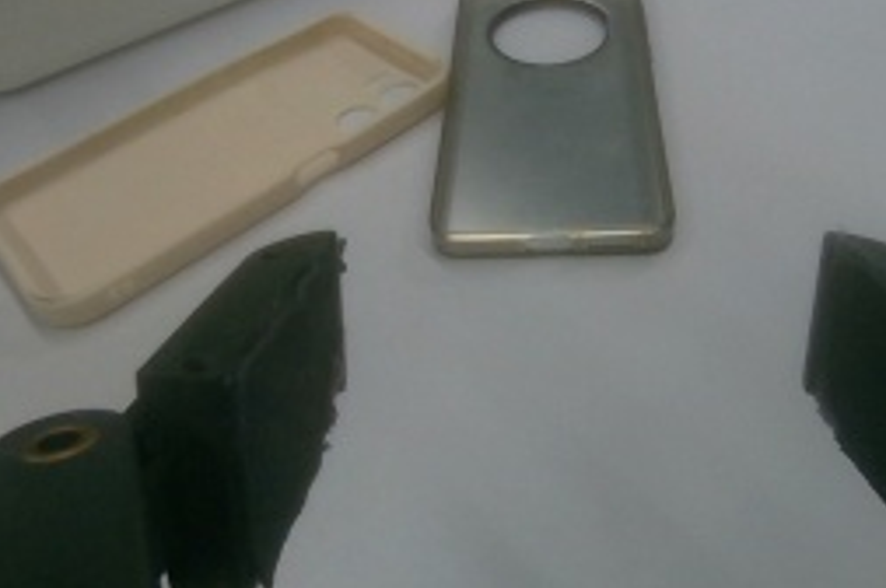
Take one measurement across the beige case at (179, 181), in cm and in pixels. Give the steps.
Actual size ≈ 17.0 cm
Endpoints: (5, 272), (428, 53)
Size in the image = √((428 - 5)² + (272 - 53)²) = 476 px
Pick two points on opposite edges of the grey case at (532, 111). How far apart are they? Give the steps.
Actual size ≈ 7.9 cm
Endpoints: (446, 114), (656, 108)
Size in the image = √((656 - 446)² + (114 - 108)²) = 210 px
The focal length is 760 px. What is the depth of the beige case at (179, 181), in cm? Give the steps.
Depth = focal length × actual size / size in the image = 760 × 17.0 / 476 = 27.1 cm
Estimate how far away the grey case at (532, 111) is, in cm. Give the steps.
Depth = focal length × actual size / size in the image = 760 × 7.9 / 210 = 28.6 cm
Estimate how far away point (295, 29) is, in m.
0.330
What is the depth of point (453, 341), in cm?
22.3
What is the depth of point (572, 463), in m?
0.194
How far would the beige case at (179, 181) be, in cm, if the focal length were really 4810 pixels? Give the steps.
Depth = focal length × actual size / size in the image = 4810 × 17.0 / 476 = 171.8 cm
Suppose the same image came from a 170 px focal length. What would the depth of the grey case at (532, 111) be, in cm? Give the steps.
Depth = focal length × actual size / size in the image = 170 × 7.9 / 210 = 6.4 cm
